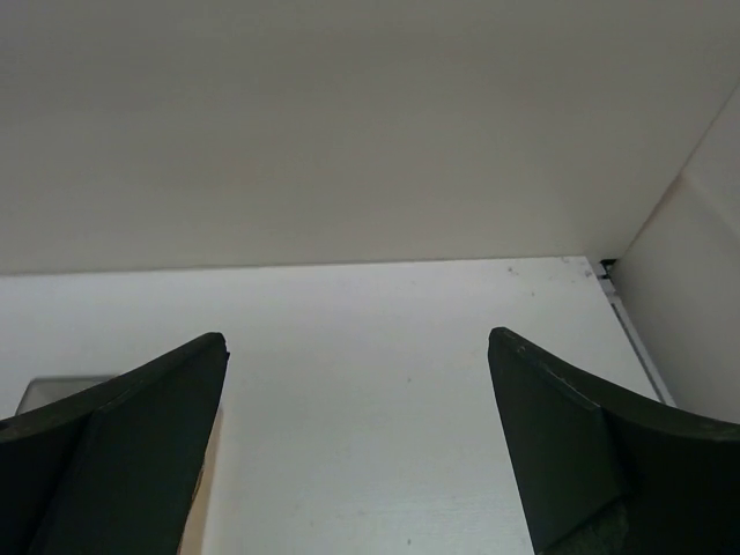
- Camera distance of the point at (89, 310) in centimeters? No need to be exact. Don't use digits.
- fifty-three centimetres
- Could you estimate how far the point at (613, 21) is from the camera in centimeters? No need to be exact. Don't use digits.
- thirty-eight centimetres
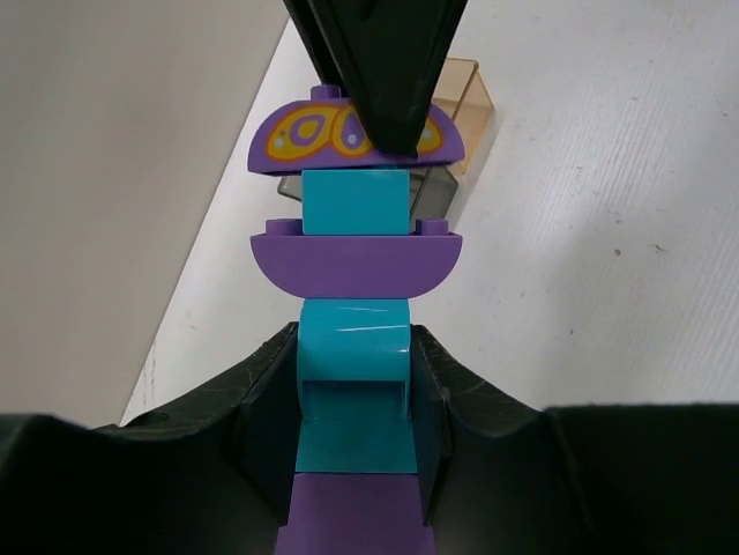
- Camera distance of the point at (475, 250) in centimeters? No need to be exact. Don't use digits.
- forty-one centimetres
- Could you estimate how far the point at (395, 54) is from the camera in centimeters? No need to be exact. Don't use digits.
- twelve centimetres
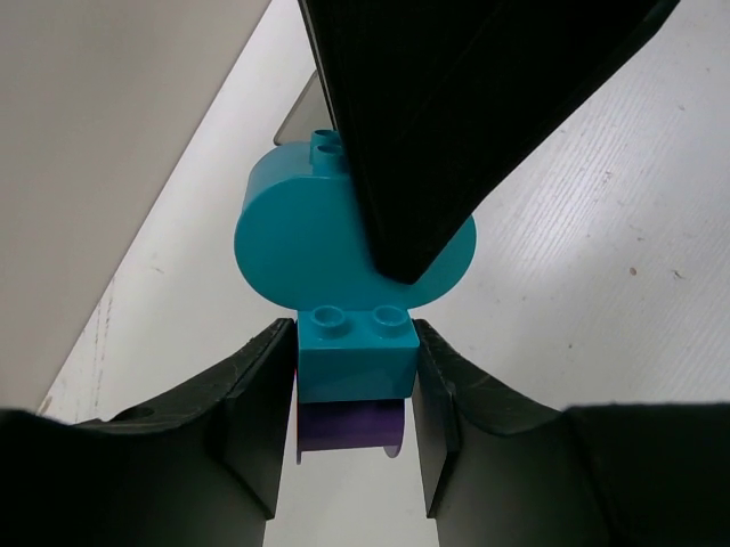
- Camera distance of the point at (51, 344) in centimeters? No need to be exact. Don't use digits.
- fifty-four centimetres
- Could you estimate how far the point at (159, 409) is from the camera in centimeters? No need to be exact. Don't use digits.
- eight centimetres
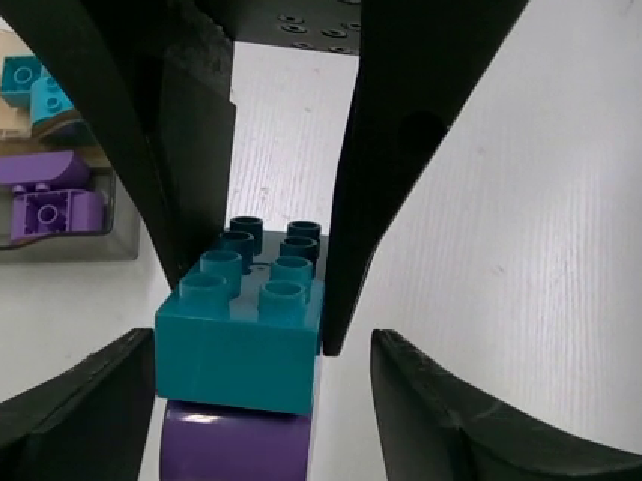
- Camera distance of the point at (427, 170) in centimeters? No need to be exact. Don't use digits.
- forty-one centimetres
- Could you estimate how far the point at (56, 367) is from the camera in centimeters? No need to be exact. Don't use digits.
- thirty-seven centimetres
